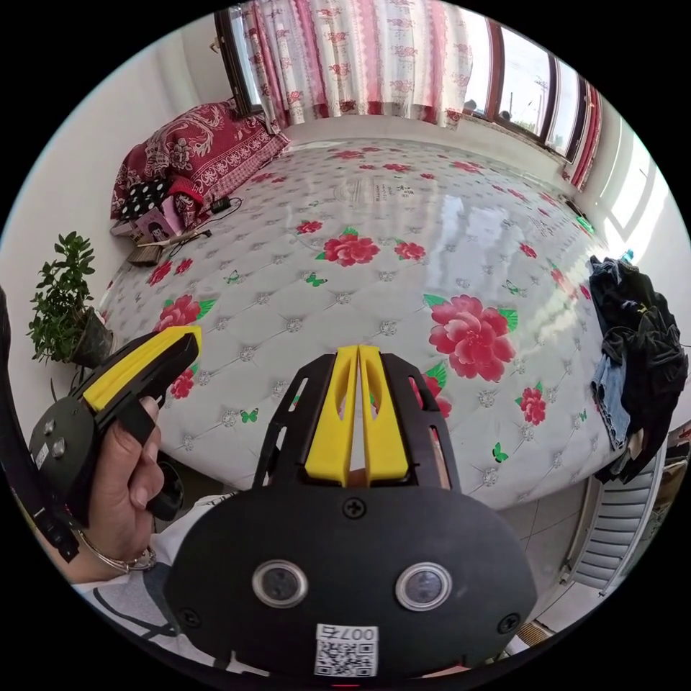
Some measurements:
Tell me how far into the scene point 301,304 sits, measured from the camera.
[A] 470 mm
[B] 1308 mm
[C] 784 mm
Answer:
A
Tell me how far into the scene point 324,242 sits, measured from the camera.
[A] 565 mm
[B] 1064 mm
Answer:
A
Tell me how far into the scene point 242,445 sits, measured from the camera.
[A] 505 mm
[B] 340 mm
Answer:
B
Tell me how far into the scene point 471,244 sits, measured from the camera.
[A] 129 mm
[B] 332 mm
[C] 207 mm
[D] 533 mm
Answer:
D
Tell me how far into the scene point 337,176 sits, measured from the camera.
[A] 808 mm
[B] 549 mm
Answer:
A
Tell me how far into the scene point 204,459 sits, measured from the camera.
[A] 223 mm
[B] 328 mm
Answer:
B
